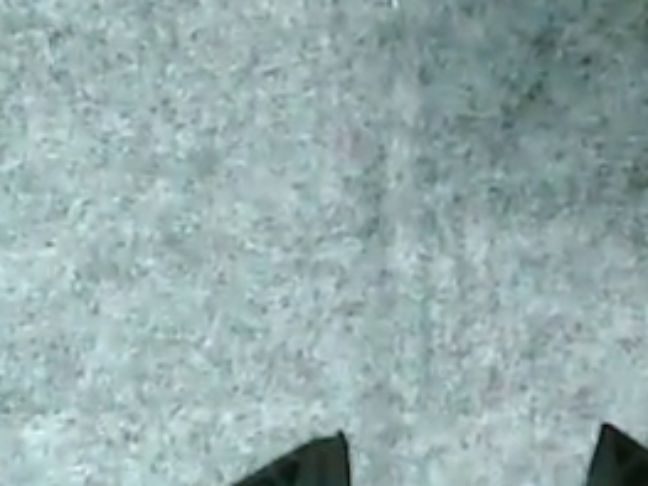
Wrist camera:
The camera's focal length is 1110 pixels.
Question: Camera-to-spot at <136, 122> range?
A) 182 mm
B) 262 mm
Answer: A

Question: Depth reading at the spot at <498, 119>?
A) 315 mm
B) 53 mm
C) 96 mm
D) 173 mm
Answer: D

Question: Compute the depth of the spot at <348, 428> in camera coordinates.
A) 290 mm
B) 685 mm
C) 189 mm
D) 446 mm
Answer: C

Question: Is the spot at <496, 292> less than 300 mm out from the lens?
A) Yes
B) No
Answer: A

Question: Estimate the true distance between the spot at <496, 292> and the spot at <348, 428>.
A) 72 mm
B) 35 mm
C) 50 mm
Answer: B

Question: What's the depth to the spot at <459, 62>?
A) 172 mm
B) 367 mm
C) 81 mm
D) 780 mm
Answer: A

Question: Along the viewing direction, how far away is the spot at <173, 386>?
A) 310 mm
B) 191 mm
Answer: B

